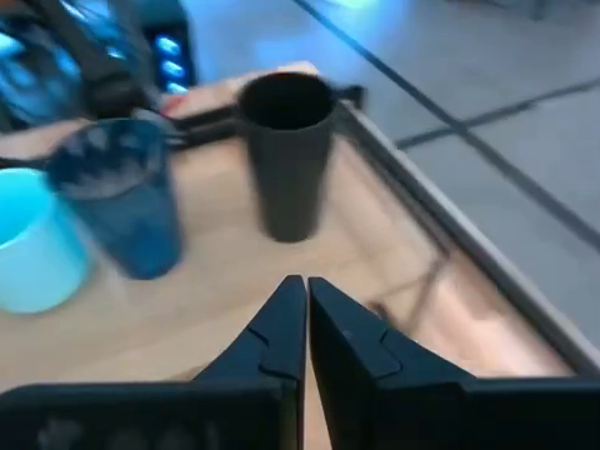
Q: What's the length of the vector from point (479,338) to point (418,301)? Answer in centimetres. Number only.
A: 8
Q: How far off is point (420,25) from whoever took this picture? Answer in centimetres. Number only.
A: 282
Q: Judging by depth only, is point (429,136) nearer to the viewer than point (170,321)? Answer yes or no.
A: No
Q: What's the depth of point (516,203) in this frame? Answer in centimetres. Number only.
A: 171
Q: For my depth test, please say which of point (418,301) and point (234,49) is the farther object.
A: point (234,49)
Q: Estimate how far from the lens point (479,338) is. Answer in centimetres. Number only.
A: 47
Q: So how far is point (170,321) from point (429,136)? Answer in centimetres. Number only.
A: 191
